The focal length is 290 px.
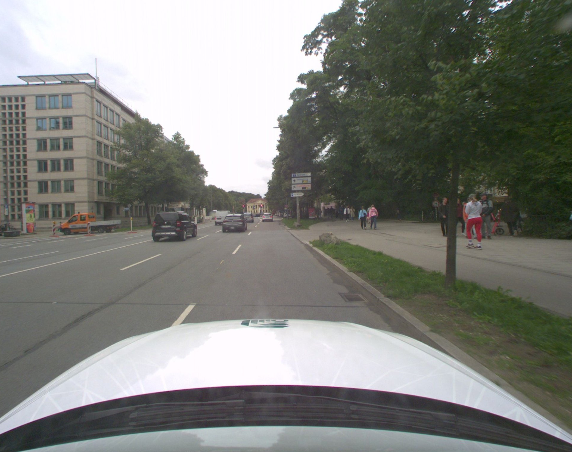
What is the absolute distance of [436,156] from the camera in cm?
529

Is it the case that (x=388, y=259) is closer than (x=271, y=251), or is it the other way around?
(x=388, y=259)

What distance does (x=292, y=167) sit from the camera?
3510 centimetres

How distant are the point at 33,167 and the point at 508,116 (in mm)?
52151

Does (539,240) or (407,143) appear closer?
(407,143)

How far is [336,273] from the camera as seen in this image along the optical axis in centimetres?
731

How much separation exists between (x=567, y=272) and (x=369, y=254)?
13.7 ft

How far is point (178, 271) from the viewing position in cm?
751

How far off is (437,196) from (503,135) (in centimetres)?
2393

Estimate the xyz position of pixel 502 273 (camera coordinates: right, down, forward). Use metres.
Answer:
(4.22, 0.91, 6.15)

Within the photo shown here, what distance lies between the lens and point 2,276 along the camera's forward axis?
693cm

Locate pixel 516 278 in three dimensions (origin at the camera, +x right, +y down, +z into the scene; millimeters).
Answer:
(4177, 930, 5742)

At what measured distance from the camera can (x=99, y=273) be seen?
715 cm

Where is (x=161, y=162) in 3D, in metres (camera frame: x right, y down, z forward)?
(-18.42, -9.29, 40.81)

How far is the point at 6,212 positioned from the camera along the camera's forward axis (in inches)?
1509

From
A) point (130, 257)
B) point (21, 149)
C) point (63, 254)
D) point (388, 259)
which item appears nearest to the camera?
point (388, 259)

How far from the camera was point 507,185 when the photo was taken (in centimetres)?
1422

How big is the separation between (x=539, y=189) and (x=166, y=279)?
16.5 metres

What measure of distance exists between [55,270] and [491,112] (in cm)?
1044

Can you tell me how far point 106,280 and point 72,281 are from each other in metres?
0.75

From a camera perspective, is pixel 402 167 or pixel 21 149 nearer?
pixel 402 167

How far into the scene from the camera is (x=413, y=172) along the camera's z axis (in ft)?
19.2

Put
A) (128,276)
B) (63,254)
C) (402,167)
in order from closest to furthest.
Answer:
(402,167) → (128,276) → (63,254)
